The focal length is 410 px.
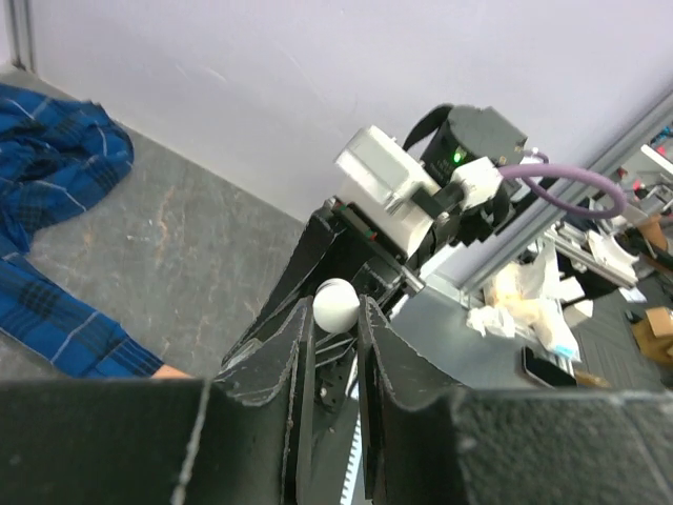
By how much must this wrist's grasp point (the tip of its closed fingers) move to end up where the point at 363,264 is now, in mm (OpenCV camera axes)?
(14, -12, 99)

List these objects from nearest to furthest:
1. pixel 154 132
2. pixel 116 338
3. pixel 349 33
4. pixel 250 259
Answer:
pixel 116 338 < pixel 349 33 < pixel 250 259 < pixel 154 132

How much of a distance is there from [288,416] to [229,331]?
58.7 centimetres

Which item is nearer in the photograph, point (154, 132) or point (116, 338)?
point (116, 338)

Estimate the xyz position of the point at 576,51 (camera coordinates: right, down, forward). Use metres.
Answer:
(0.345, -0.299, 0.602)

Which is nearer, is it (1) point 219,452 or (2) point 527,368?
(1) point 219,452

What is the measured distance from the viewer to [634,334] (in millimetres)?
2810

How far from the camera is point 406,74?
2.213ft

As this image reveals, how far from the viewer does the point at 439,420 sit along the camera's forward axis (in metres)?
0.04

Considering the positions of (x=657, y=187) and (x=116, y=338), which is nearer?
(x=116, y=338)

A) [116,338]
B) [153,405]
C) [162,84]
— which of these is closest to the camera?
[153,405]

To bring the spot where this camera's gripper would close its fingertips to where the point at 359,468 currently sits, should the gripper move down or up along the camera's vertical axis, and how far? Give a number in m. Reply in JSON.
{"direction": "down", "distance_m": 0.281}

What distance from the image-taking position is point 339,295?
5.38 inches

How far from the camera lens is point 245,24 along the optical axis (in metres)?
0.68

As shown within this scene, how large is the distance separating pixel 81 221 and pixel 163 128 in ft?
0.97

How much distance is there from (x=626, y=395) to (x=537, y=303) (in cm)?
96.7

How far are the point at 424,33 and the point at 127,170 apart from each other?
0.54m

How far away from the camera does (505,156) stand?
26.1cm

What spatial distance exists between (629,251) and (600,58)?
894 millimetres

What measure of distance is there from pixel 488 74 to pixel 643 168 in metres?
0.43

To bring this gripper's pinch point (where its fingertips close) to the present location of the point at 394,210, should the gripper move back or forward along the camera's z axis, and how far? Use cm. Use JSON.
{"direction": "forward", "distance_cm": 7.9}

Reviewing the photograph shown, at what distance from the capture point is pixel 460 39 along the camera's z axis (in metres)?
0.63

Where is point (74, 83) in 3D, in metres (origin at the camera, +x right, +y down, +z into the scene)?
(-0.537, -0.340, 0.815)

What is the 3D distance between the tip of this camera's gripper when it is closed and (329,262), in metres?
0.11

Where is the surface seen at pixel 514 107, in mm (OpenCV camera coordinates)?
(282, -239, 670)

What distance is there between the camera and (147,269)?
2.051 ft

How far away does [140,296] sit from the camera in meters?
0.59
